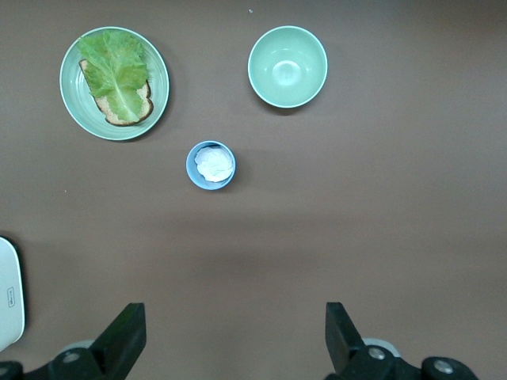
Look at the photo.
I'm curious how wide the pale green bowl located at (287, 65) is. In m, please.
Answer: About 0.135 m.
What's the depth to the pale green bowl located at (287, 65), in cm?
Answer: About 55.7 cm.
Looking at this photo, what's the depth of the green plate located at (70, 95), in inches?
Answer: About 22.1 in.
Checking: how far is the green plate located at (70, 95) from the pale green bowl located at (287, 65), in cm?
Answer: About 40.3 cm.
